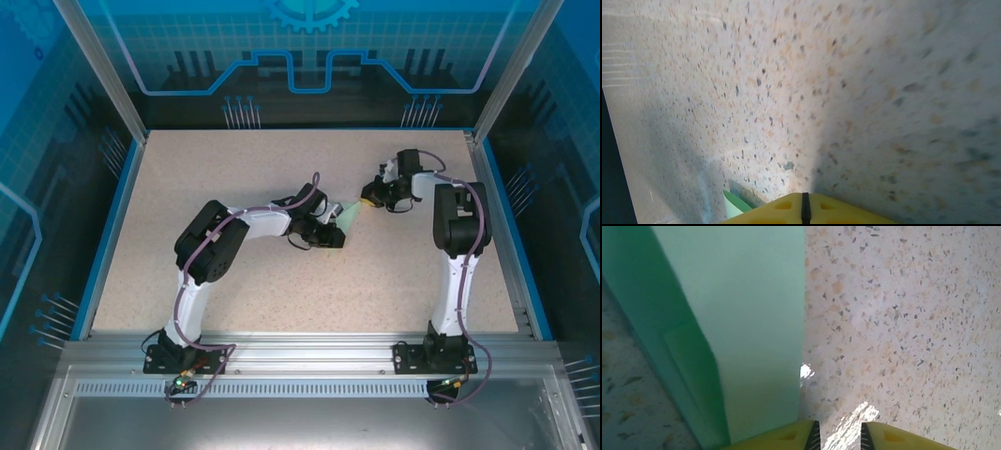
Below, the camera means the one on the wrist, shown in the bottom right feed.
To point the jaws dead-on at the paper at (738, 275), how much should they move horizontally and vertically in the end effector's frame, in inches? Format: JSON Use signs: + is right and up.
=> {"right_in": -1.0, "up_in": 2.0}
